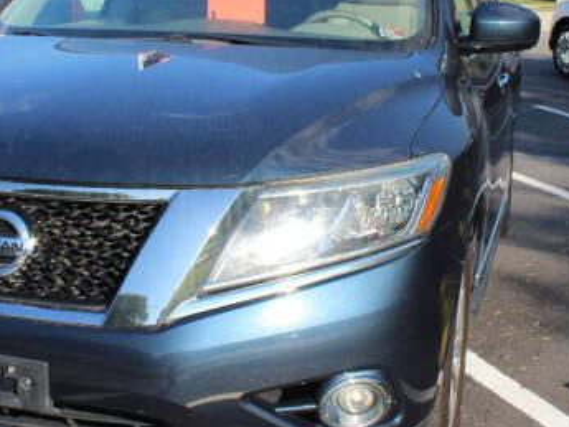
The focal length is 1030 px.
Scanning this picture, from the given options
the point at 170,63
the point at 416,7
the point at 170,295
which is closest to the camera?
the point at 170,295

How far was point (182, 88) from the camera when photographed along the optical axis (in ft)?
9.46

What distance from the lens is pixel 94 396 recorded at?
7.71ft

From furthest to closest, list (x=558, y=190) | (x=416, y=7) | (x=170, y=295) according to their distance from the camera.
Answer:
(x=558, y=190)
(x=416, y=7)
(x=170, y=295)

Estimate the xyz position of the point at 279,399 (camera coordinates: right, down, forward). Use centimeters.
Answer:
(-1, 43, 242)

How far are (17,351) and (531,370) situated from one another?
2.41 meters

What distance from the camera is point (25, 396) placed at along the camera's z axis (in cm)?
240

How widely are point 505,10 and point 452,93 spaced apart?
613 millimetres

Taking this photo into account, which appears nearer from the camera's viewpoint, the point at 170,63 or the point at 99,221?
the point at 99,221

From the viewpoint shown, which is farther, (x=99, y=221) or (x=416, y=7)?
(x=416, y=7)

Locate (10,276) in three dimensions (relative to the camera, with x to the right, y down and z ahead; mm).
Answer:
(-646, 147, 2419)

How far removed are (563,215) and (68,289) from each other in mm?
4886

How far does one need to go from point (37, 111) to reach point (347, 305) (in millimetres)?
971

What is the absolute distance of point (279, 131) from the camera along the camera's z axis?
8.59 feet

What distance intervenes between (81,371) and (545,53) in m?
17.4

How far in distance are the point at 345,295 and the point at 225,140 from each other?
48 cm

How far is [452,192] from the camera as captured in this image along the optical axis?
273cm

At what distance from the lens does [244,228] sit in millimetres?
2399

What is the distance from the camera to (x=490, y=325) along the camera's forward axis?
4624 millimetres

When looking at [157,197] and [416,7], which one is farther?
[416,7]

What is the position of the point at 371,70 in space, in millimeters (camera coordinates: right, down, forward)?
(269, -443, 3165)

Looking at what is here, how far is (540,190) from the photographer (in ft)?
24.3

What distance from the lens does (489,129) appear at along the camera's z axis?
374 cm
